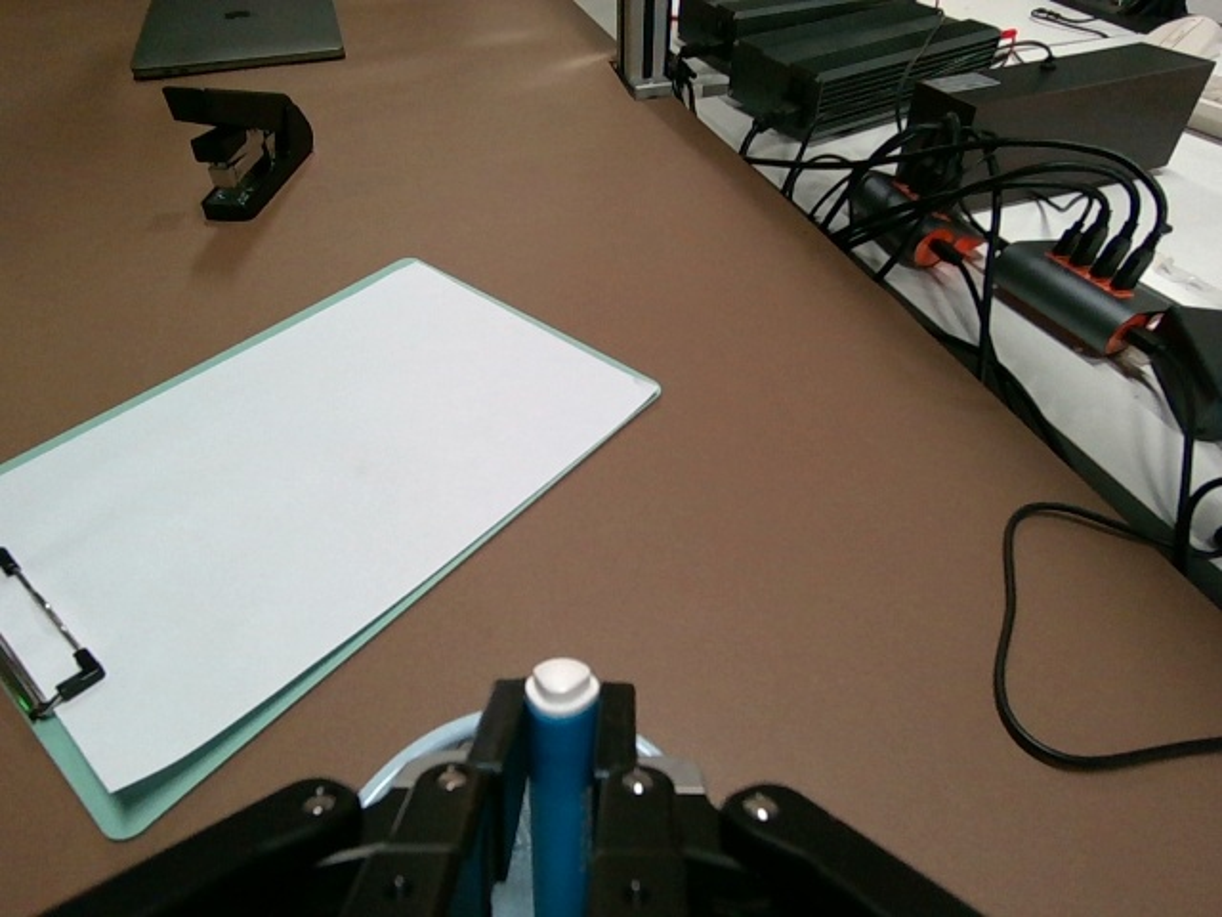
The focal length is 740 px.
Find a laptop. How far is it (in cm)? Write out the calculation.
Position in the image: (188, 37)
Opposite edges: (138, 40), (340, 40)
Size in pixels = 340 - 138 = 202 px
Real size ≈ 22.2 cm
Distance = focal length · real size / size in pixels = 740 · 22.2 / 202 = 81.3 cm
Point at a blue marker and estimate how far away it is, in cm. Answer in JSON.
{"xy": [562, 688], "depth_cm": 14.5}
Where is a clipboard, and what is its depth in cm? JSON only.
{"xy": [291, 488], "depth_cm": 35.8}
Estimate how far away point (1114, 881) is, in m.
0.240
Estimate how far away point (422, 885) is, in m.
0.086
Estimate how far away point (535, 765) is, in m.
0.151
